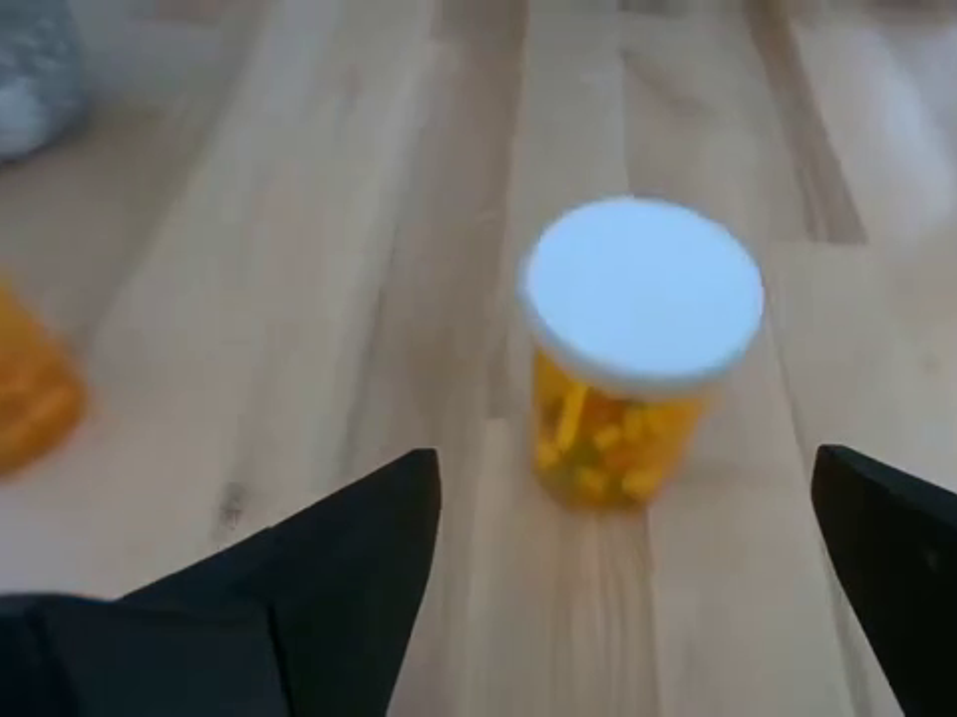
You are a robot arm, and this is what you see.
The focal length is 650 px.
The white textured pot at (8,90) or the big white cap at (638,285), which one's closer? Tell me briefly. The big white cap, it seems.
Is the breadth of the big white cap at (638,285) smaller than 1in? No
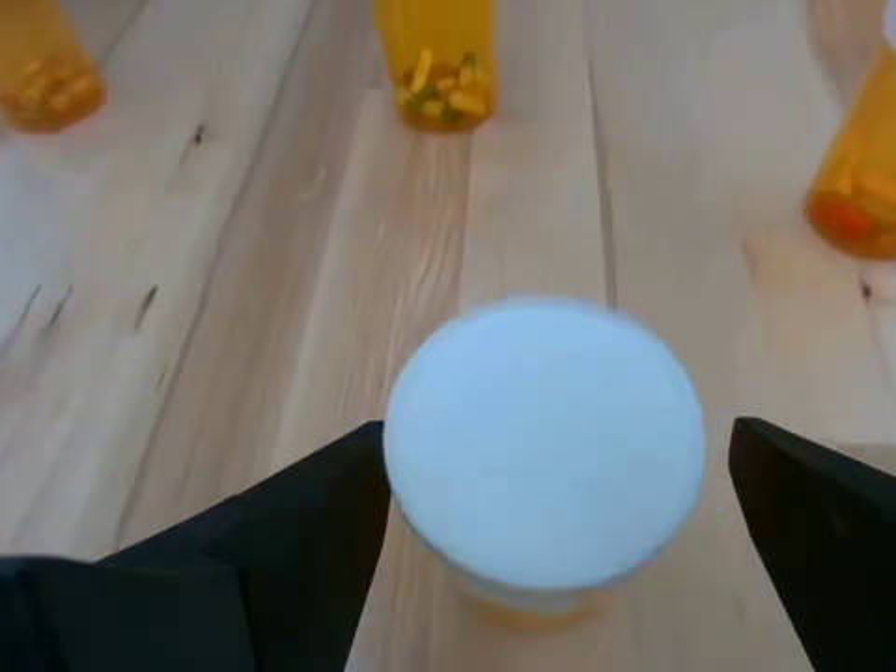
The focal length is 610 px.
Is the breadth of the white cap at (547,441) smaller than 1in? No
